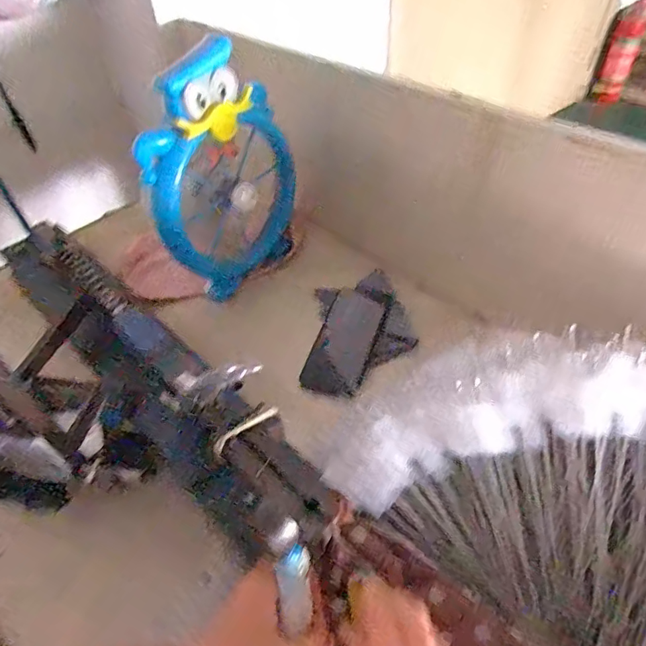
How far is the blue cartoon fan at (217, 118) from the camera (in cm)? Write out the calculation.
Opposite edges: (171, 64), (256, 269)
True size parallel to the image plane ≈ 29.7 cm
Apparent size = sqrt((256 - 171)^2 + (269 - 64)^2) = 222 px
Focal length ≈ 490 px
Depth = focal length * true size / apparent size = 490 * 29.7 / 222 = 65.6 cm
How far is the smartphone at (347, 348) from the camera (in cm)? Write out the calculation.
Opposite edges: (365, 296), (322, 395)
True size parallel to the image plane ≈ 13.9 cm
Apparent size = sqrt((365 - 322)^2 + (395 - 296)^2) = 108 px
Depth = focal length * true size / apparent size = 490 * 13.9 / 108 = 63.1 cm
